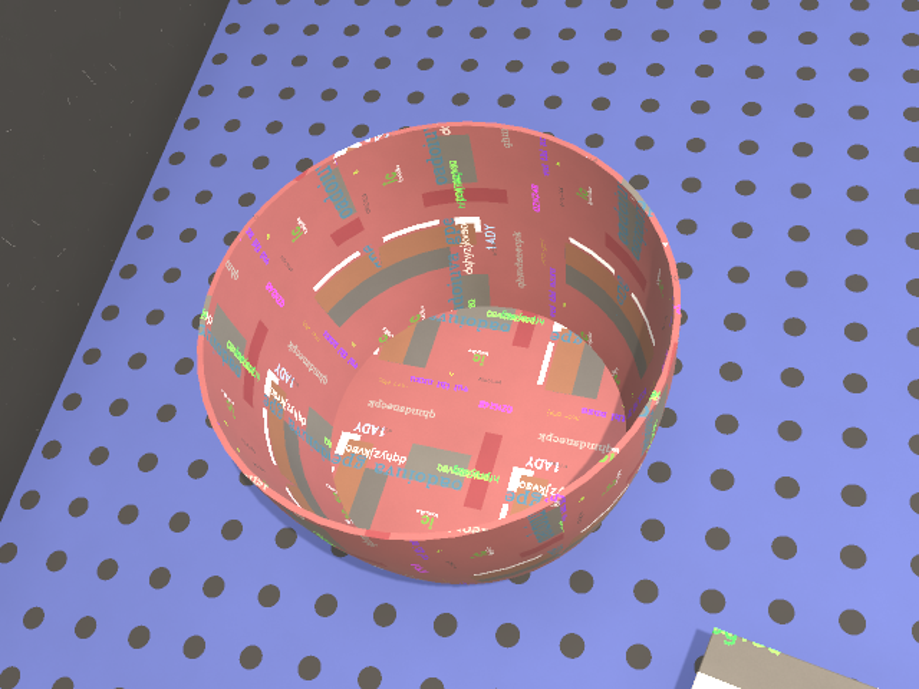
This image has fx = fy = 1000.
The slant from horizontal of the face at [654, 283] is 84°.
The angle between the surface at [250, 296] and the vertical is 5°.
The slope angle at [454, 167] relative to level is 85°.
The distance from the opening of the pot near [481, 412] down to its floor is 12 centimetres.
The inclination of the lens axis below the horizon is 58°.
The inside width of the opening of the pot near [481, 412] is 19 centimetres.
